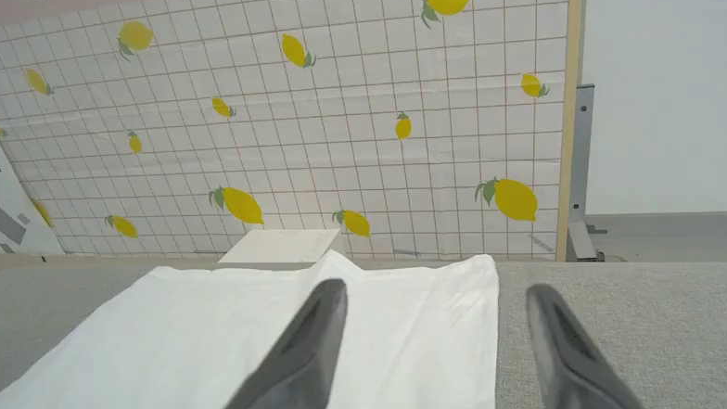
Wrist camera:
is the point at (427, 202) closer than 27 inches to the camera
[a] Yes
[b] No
b
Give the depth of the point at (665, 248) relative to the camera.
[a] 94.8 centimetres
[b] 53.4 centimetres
a
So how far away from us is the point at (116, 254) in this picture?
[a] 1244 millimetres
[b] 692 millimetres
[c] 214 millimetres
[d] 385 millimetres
a
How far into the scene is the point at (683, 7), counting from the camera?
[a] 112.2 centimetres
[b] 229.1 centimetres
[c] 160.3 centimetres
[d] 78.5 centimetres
d
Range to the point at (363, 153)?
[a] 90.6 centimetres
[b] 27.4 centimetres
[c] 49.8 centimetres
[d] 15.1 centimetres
a
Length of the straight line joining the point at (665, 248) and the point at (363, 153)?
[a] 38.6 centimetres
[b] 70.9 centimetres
b
